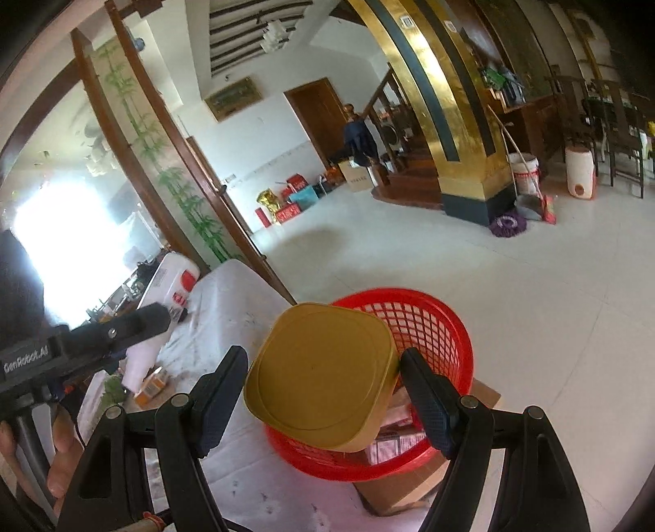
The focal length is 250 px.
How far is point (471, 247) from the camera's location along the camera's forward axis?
1464 mm

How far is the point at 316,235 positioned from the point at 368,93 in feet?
12.57

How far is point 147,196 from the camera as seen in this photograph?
0.86 m

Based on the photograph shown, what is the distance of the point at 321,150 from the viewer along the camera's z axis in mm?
4382

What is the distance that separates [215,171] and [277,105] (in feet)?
5.59

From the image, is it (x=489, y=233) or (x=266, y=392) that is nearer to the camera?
(x=266, y=392)

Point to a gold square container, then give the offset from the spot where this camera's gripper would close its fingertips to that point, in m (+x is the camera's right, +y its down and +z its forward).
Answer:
(319,377), offset (-0.002, 0.003, -0.031)

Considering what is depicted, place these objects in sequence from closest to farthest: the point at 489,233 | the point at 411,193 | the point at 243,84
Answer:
the point at 489,233 → the point at 411,193 → the point at 243,84

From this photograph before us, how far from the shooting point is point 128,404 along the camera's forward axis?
42.1cm

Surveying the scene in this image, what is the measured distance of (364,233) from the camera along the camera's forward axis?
236.3 cm

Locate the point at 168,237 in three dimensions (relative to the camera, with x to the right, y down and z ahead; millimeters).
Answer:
(-684, -197, 951)

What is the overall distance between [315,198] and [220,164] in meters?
1.85

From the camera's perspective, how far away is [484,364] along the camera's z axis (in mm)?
867

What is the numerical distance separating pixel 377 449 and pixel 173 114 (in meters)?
5.12

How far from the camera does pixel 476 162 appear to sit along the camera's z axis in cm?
128.6

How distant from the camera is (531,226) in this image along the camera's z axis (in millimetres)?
1277

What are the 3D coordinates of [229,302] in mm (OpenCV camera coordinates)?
(-220, 47, 565)

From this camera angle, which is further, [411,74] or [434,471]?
[411,74]
